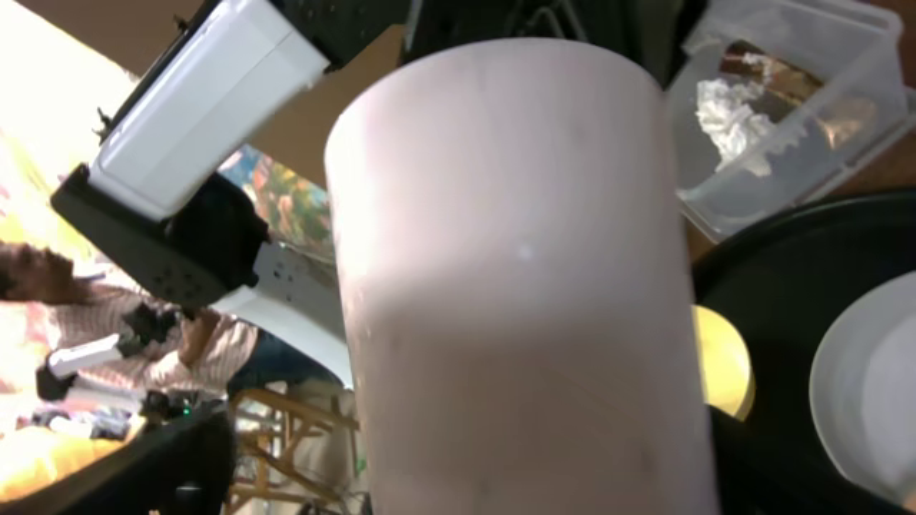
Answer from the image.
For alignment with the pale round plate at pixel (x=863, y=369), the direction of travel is right.
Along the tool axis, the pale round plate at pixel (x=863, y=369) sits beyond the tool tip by 19 centimetres.
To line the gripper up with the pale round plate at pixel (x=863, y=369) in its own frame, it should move 29 centimetres right and 14 centimetres down.
